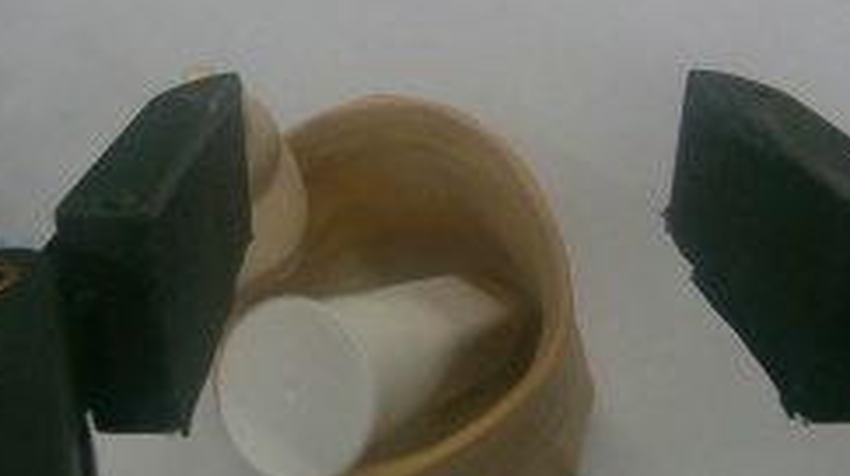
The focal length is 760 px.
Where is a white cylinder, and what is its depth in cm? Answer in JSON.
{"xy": [341, 365], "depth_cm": 10.9}
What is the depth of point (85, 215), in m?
0.071
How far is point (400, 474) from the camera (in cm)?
11.1
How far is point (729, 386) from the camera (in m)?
0.183
